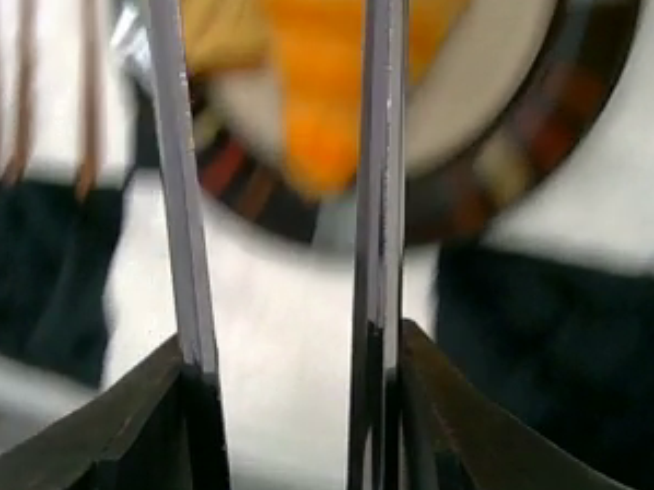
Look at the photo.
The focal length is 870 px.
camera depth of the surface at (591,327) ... 0.31 m
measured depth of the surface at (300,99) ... 0.31 m
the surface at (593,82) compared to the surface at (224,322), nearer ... the surface at (593,82)
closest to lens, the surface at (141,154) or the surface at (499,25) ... the surface at (499,25)
